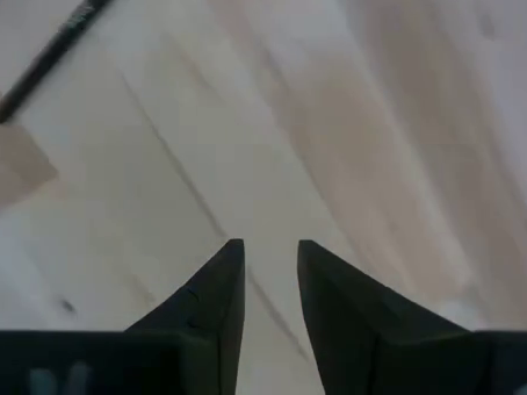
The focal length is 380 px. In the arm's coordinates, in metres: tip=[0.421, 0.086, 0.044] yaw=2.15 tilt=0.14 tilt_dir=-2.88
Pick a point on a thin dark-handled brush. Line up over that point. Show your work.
Thin dark-handled brush: pixel (91, 7)
Where the gripper would land: (253, 202)
Error right in the image ≈ -0.063 m
Error up in the image ≈ 0.077 m
Image right, in the arm's axes = (cos(yaw), sin(yaw)) = (cos(2.15), sin(2.15)) = (-0.547, 0.837)
Image up, in the arm's axes = (-sin(yaw), cos(yaw)) = (-0.837, -0.547)
Move = error right × image right + error up × image up = -0.063 × (-0.547, 0.837) + 0.077 × (-0.837, -0.547) = (-0.030, -0.095) m
Target = tip + move = (0.421, 0.086) + (-0.030, -0.095) = (0.391, -0.009) m
Length of the move = √((-0.030)² + (-0.095)²) = 0.100 m
Lined up already (within 0.02 m)? 0.100 ≥ 0.02, so no
